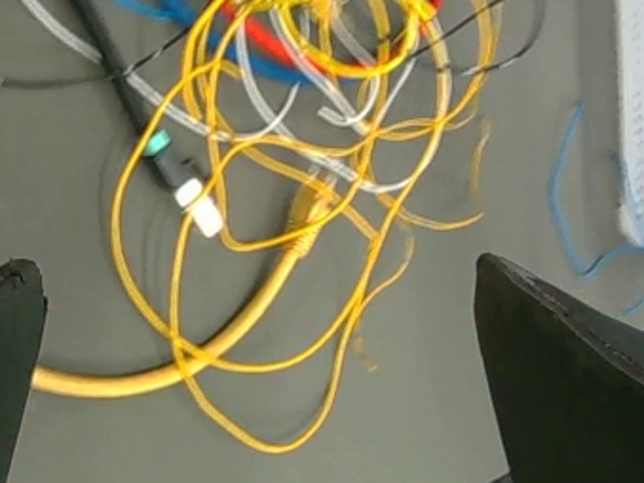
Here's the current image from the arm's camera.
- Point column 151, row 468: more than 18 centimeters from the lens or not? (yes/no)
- yes
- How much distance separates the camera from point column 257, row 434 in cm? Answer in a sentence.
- Relative to the camera, point column 257, row 434 sits at a depth of 29.5 centimeters.
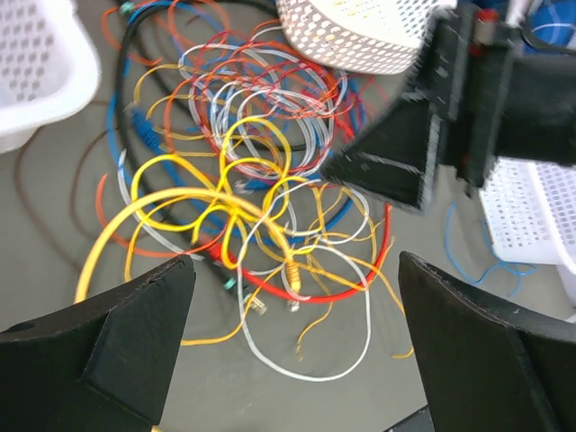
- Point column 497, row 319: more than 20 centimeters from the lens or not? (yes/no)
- no
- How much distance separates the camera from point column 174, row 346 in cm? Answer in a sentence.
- Relative to the camera, point column 174, row 346 sits at a depth of 12.5 centimeters.
